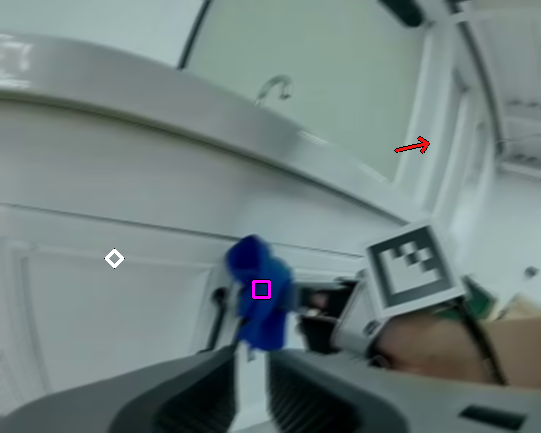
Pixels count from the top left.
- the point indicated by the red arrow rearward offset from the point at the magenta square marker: 131.9 cm
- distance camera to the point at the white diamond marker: 18.6 cm
